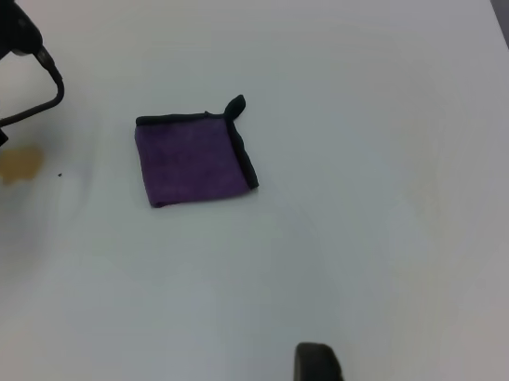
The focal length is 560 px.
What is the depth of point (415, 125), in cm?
62.3
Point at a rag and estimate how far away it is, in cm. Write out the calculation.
Location: (190, 163)
Opposite edges: (141, 165), (243, 145)
Apparent size = √((243 - 141)² + (165 - 145)²) = 104 px
Actual size ≈ 11.0 cm
Distance = focal length × actual size / apparent size = 560 × 11.0 / 104 = 59.2 cm
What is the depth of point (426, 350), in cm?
48.9
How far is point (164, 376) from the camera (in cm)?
47.5
